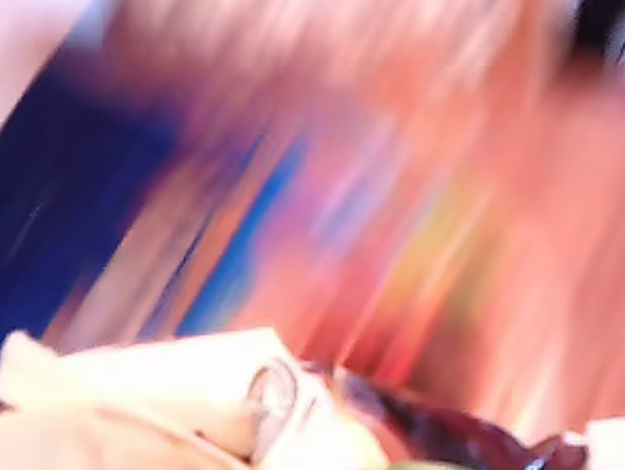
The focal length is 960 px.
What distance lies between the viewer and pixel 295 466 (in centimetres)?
11.4

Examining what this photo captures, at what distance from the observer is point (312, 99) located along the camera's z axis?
60.6 cm

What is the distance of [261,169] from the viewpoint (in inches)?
21.97

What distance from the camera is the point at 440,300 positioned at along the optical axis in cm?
45.7

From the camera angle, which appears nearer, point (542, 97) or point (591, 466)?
point (591, 466)

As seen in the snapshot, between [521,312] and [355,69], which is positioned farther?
[355,69]

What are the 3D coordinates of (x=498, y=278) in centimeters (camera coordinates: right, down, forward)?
(9.0, 2.1, 46.4)

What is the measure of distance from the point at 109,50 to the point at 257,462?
60.3 cm

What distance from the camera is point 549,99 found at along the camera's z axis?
1.885 ft

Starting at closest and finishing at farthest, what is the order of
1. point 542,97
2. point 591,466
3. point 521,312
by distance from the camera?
point 591,466 → point 521,312 → point 542,97

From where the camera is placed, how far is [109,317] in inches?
18.98

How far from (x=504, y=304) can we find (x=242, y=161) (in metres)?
0.190

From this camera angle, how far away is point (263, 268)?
1.617ft

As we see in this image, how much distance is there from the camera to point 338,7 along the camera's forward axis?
0.671 meters

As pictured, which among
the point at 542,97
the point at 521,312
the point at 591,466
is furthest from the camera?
the point at 542,97

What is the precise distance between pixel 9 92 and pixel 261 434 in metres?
0.503

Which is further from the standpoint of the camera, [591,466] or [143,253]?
[143,253]

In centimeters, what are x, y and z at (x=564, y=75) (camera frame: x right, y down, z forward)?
(15.5, -9.7, 59.3)

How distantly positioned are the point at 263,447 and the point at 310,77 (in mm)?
523

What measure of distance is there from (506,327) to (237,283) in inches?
5.40

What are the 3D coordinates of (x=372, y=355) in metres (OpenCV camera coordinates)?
(0.027, 0.055, 0.437)

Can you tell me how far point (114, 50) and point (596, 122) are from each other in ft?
1.087

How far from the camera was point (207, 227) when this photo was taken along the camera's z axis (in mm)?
525
